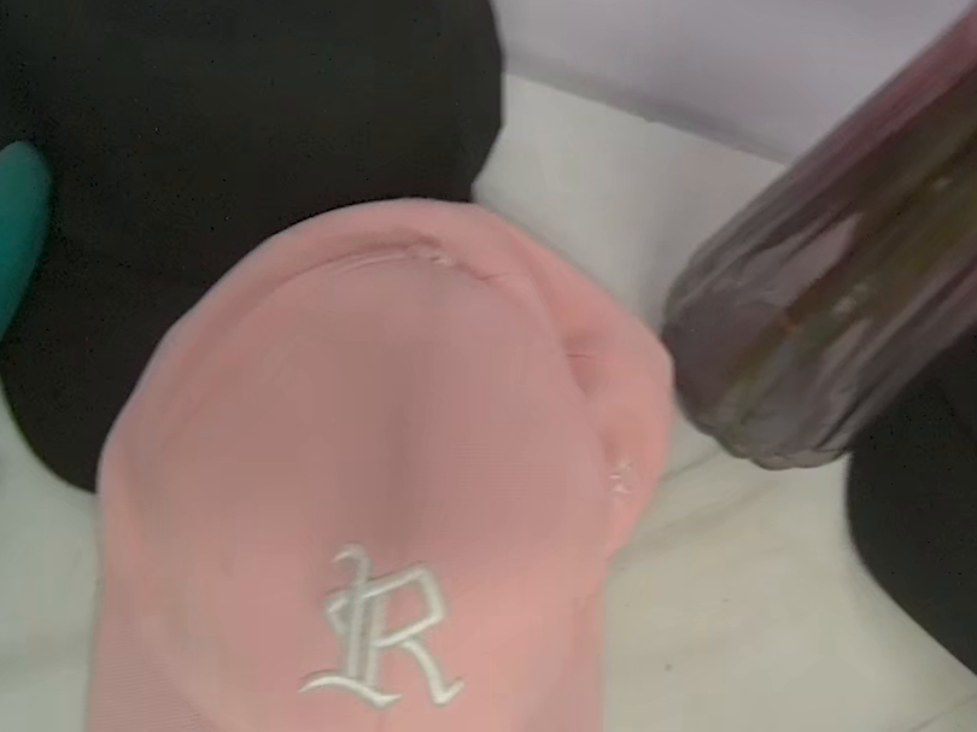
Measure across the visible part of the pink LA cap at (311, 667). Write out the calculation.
Actual size ≈ 17.3 cm
Opposite edges: (95, 635), (598, 711)
Apparent size = √((598 − 95)² + (711 − 635)²) = 509 px
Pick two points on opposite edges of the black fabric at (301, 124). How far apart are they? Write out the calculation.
Actual size ≈ 16.2 cm
Opposite edges: (54, 185), (500, 76)
Apparent size = √((500 − 54)² + (185 − 76)²) = 459 px
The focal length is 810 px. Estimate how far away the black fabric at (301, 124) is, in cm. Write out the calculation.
Distance from the camera = focal length × actual size / apparent size = 810 × 16.2 / 459 = 28.6 cm
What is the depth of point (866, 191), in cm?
25.5
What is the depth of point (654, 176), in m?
0.405
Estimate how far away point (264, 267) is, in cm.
25.4
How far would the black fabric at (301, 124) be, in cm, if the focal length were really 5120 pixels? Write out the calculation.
Distance from the camera = focal length × actual size / apparent size = 5120 × 16.2 / 459 = 180.7 cm
